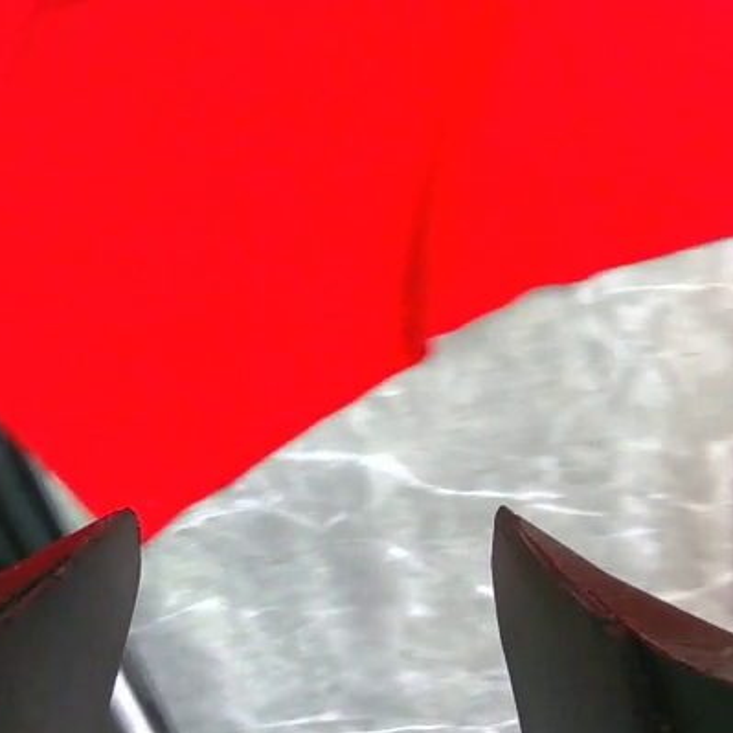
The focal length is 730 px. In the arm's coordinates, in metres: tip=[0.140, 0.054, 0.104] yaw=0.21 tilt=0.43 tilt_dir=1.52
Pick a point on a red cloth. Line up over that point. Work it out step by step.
Red cloth: pixel (169, 225)
Where the gripper would land: (289, 360)
Offset right in the picture ~ -0.034 m
Offset up in the picture ~ 0.044 m
Picture right, in the arm's axes = (cos(yaw), sin(yaw)) = (cos(0.21), sin(0.21)) = (0.978, 0.208)
Picture up, in the arm's axes = (-sin(yaw), cos(yaw)) = (-0.208, 0.978)
Move = offset right * picture right + offset up * picture up = -0.034 * (0.978, 0.208) + 0.044 * (-0.208, 0.978) = (-0.042, 0.036) m
Target = tip + move = (0.140, 0.054) + (-0.042, 0.036) = (0.098, 0.090) m
Length of the move = sqrt((-0.042)**2 + 0.036**2) = 0.055 m
Lined up before moving (within 0.02 m)? 0.055 >= 0.02, so no
